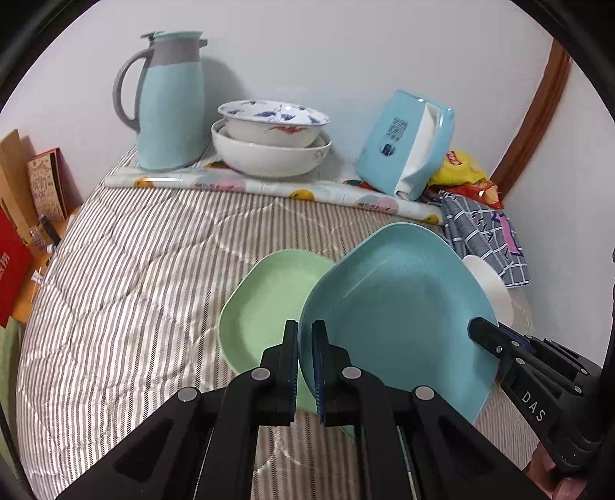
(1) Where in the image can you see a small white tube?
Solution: No small white tube in view, so I can't say.
(2) Where in the image do you see the blue thermos jug, and how far from the camera (in cm)?
Solution: x=167, y=104, 24cm
(3) What's the distance to the light green plate located at x=269, y=304 from the camera position? Round it.
Solution: It's 22cm away.
